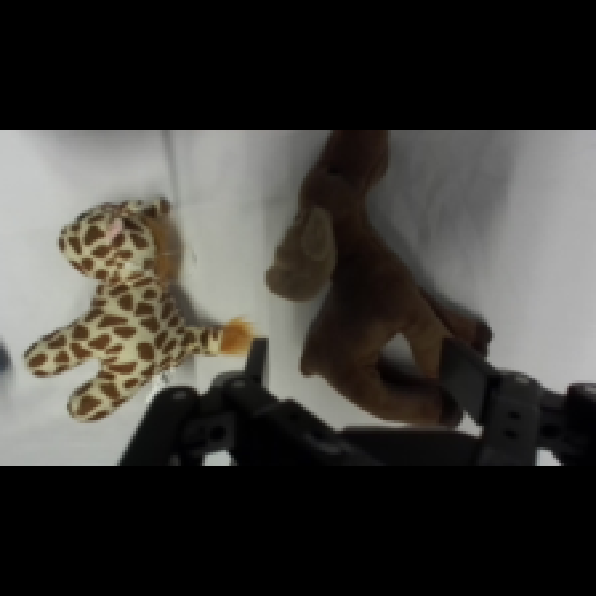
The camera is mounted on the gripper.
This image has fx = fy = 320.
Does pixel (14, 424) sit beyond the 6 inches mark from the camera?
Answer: Yep.
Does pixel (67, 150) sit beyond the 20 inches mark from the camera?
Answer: Nope.
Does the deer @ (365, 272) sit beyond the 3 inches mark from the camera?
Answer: Yep.
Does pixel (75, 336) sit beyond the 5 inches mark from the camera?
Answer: Yep.
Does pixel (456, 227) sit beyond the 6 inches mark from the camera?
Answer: Yep.
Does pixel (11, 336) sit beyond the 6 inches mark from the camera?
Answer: Yep.
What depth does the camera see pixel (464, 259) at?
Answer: 9.5 inches.
